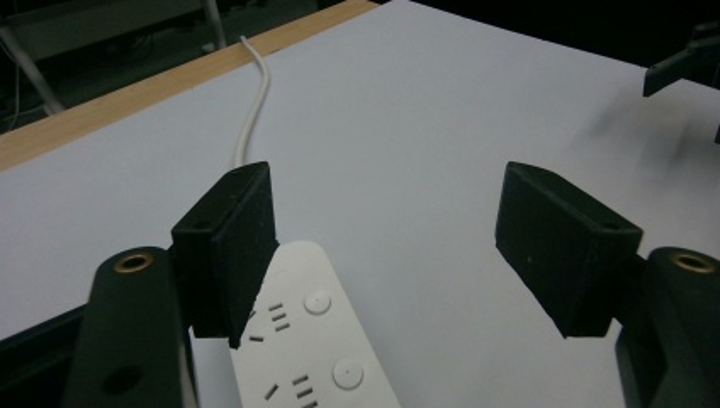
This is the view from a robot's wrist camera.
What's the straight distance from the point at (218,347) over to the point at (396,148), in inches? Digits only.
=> 9.0
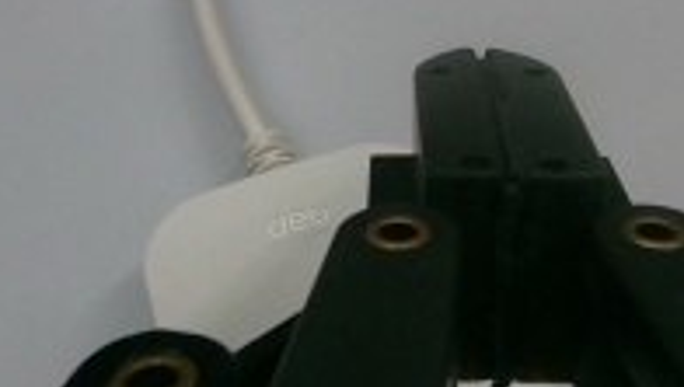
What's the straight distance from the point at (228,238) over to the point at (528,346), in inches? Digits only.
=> 3.5
